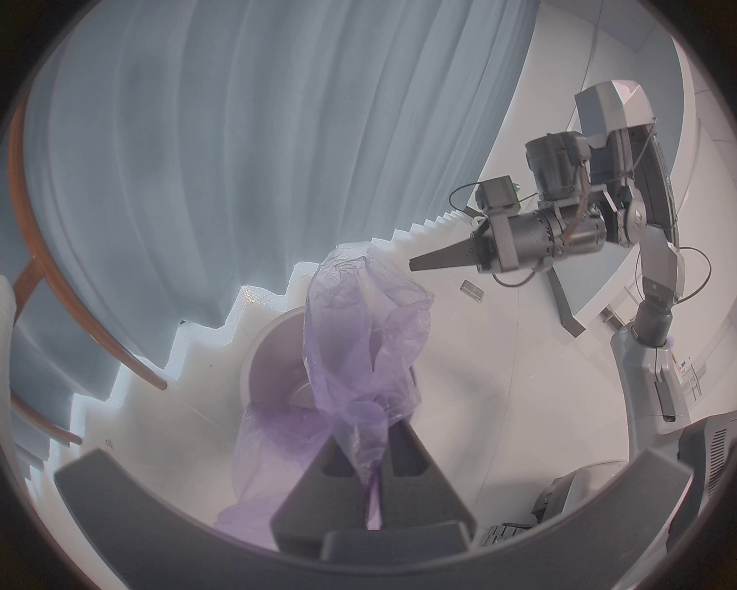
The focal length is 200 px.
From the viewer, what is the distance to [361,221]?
72.9 cm

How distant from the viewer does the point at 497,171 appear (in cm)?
151.2

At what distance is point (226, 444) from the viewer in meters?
0.293

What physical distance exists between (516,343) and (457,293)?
342mm

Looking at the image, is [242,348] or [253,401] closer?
[253,401]

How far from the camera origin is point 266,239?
0.441 metres

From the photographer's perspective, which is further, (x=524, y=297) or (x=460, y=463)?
(x=524, y=297)

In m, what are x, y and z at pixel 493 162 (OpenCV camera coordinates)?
(1.196, -1.274, 1.485)

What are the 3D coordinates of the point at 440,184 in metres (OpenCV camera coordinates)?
(0.431, -0.661, 1.053)

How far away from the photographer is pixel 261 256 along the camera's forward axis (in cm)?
47.7

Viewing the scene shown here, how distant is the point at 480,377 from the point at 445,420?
20.7cm

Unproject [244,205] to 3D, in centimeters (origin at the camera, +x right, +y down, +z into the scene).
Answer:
(-27.5, -20.2, 37.8)

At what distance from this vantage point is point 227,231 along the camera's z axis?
38.9 centimetres

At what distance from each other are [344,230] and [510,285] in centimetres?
98.3

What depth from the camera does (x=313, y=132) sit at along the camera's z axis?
0.385 metres

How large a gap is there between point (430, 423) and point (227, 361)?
0.530m

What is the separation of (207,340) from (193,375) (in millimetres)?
101

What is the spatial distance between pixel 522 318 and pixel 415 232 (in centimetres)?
77.0

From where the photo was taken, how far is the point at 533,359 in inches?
26.16

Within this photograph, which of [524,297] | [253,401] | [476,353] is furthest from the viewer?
[524,297]

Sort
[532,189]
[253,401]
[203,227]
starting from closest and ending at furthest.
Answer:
[253,401] → [203,227] → [532,189]

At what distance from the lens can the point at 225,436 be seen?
0.994 feet

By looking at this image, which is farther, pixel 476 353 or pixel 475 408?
pixel 476 353
